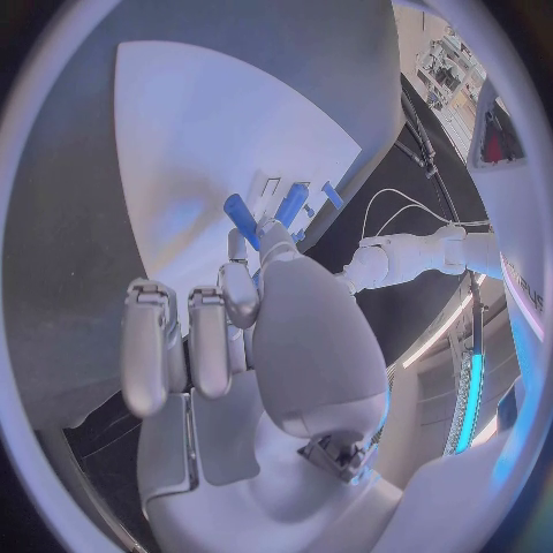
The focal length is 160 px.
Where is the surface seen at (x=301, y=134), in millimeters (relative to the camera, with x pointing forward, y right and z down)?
(128, 30, -112)

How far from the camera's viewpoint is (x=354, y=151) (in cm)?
24.0

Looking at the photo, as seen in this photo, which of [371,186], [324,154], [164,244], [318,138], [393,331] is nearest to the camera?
[164,244]

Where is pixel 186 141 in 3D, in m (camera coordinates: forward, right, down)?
(0.069, -0.049, -0.063)

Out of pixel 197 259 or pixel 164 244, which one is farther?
pixel 197 259

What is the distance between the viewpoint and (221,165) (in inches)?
3.95

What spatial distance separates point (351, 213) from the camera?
670 millimetres

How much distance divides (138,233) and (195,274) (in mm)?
99

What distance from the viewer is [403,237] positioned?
0.330m

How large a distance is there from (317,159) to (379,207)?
608 mm

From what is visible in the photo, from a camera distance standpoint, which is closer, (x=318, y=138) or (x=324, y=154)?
(x=318, y=138)

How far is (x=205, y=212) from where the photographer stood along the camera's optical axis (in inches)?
4.87

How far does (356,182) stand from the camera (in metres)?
0.460

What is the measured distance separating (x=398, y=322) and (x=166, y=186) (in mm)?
1291

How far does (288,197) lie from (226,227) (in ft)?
0.243

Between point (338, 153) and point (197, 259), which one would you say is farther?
point (338, 153)

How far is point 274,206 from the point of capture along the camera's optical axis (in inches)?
6.87

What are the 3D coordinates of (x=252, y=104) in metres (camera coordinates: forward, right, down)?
(0.078, -0.012, -0.091)

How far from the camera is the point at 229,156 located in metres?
0.099

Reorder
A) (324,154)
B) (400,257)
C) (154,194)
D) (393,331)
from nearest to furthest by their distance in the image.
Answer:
(154,194) < (324,154) < (400,257) < (393,331)

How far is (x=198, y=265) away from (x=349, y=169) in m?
0.351

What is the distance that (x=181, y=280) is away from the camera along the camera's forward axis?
0.167 metres

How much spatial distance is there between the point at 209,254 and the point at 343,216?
712 mm
